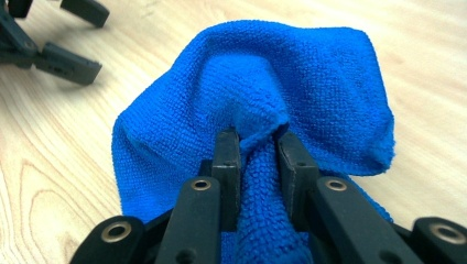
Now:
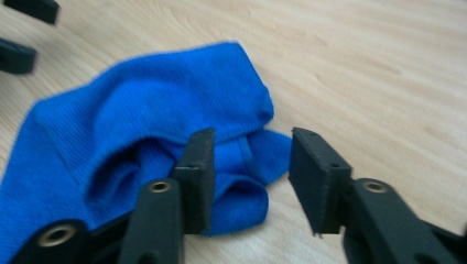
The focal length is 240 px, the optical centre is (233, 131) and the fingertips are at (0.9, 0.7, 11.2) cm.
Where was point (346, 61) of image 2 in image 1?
[428, 83]
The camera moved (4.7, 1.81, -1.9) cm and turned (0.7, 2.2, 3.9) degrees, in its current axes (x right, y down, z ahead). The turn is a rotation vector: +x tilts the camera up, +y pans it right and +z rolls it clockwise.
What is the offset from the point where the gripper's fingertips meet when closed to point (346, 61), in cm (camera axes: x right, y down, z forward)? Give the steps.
In image 1: (428, 83)
Lens distortion: small
Corrected for the turn = (428, 83) rotated by (-0.7, -2.2, -3.9) degrees = (409, 75)
Shift in x = 409 - 346 = 63 px
Pixels from centre = 409 - 233 = 176 px
Depth = (focal length * move right - pixels from centre * move ahead) / shift = (240 * 4.7 - 176 * (-1.9)) / 63 = (1128 - (-334.4)) / 63 = 1462.4 / 63 = 23.2 cm
Right of the camera: about 11.0 cm
Down from the camera: about -6.9 cm
Offset = (right, down, depth) - fingertips = (11.0, -6.9, 23.2) - (0.9, 0.7, 11.2) = (10.1, -7.6, 12.0) cm
Between the fingers? no
